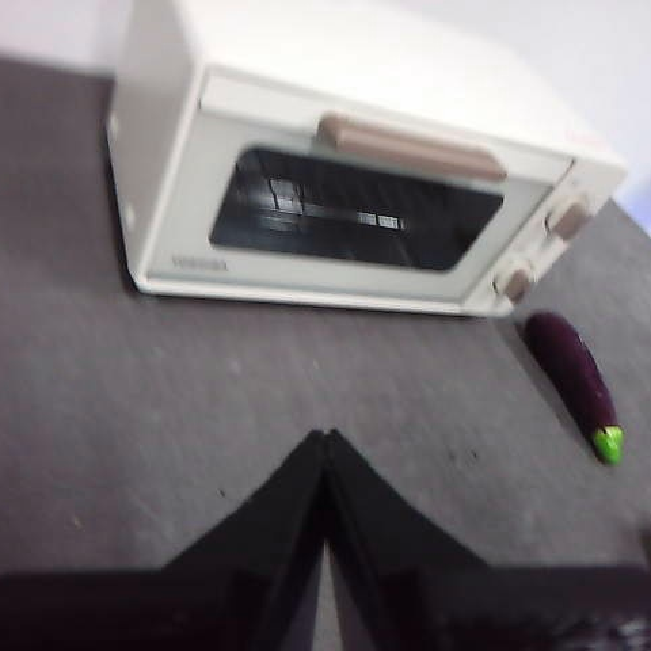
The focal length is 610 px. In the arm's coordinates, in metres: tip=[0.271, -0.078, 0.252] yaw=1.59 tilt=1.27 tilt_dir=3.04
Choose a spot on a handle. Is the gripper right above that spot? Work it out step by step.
Handle: at (350, 136)
Where the gripper would land: below the picture
Error right in the picture ~ 0.028 m
Error up in the picture ~ 0.270 m
Picture right, in the arm's axes = (cos(yaw), sin(yaw)) = (cos(1.59), sin(1.59)) = (-0.019, 1.000)
Picture up, in the arm's axes = (-sin(yaw), cos(yaw)) = (-1.000, -0.019)
Move = error right * picture right + error up * picture up = 0.028 * (-0.019, 1.000) + 0.270 * (-1.000, -0.019) = (-0.271, 0.023) m
New position = tip + move = (0.271, -0.078) + (-0.271, 0.023) = (0.000, -0.055) m
Length of the move = sqrt((-0.271)**2 + 0.023**2) = 0.272 m
Lined up (within 0.02 m)? 0.272 >= 0.02, so no
